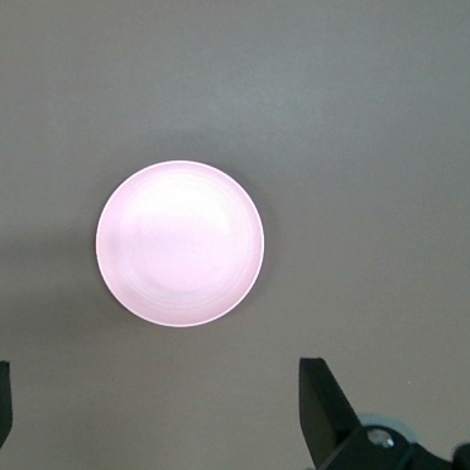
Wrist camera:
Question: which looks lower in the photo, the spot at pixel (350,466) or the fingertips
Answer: the spot at pixel (350,466)

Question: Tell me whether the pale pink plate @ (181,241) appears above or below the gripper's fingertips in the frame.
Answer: above

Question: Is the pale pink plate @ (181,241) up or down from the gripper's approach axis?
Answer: down

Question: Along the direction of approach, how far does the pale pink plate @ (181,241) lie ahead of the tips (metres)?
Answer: 0.425 m

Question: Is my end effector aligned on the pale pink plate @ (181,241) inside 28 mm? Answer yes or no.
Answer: no

